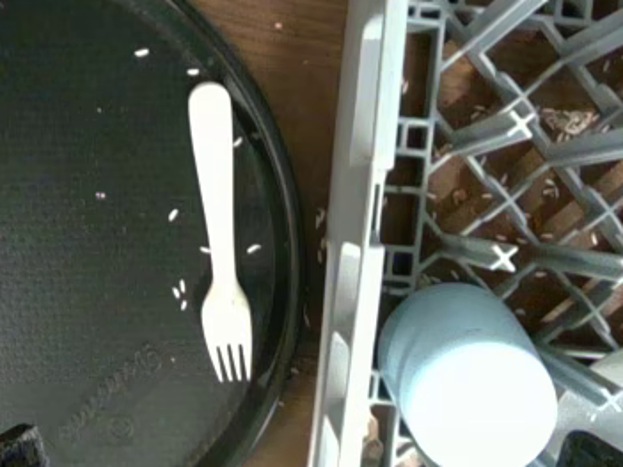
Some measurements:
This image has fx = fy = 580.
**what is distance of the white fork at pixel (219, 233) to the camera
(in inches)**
12.0 in.

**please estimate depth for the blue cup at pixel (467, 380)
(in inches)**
8.7 in.

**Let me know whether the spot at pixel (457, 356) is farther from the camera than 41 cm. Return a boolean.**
False

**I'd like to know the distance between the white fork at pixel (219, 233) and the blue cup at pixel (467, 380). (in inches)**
5.9 in.

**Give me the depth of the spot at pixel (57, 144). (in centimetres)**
30.7 cm.

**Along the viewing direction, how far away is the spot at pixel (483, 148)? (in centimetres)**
26.5 cm.

